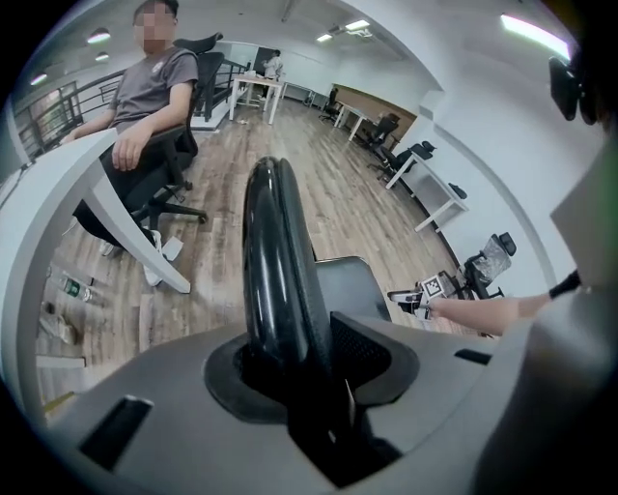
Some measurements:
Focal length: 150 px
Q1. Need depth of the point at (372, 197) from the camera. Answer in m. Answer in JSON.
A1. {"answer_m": 1.88}

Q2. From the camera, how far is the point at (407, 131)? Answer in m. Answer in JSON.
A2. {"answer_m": 2.43}

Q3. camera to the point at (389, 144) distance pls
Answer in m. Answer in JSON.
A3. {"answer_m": 2.99}

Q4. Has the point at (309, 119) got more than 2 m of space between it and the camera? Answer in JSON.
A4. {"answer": true}

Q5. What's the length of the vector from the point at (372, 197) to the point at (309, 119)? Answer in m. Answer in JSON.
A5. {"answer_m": 3.42}

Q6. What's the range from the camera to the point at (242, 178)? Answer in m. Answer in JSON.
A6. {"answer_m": 1.21}

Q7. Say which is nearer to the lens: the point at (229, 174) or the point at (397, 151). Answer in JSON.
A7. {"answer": "point at (229, 174)"}

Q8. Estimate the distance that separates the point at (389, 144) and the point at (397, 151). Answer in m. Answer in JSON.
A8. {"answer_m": 0.39}

